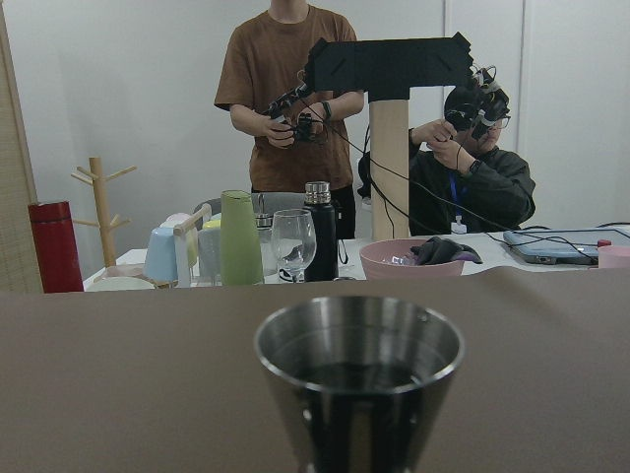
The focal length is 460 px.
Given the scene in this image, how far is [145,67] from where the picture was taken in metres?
2.355

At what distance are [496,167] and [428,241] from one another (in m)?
0.969

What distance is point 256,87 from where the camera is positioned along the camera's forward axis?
63.01 inches

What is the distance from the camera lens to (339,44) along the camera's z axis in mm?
1174

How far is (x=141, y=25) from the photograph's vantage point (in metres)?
2.307

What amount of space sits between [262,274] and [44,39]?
225.0 centimetres

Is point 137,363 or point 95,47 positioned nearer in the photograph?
point 137,363

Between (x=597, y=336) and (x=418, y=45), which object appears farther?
(x=418, y=45)

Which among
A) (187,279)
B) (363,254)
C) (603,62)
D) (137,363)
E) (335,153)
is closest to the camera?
(137,363)

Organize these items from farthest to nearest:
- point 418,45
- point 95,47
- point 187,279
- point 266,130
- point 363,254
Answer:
point 95,47
point 266,130
point 418,45
point 363,254
point 187,279

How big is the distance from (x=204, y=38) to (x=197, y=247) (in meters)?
1.831

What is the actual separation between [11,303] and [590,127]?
2861 millimetres

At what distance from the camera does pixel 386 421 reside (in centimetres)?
16.0

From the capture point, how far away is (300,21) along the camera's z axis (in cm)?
151.7

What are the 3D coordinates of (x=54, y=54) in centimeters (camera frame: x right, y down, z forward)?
(-132.3, -93.5, 231.0)

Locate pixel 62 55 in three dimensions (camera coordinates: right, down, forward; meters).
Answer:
(-1.284, -0.930, 2.312)

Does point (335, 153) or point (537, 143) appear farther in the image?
point (537, 143)

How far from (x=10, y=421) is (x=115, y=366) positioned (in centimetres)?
10.3

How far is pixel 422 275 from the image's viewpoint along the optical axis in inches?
30.28

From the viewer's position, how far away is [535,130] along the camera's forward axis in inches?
101.42

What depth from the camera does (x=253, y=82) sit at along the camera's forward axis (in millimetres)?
1597

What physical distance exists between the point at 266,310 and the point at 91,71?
89.50 inches

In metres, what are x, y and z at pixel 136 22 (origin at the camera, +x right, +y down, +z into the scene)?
(-0.904, -1.093, 2.301)
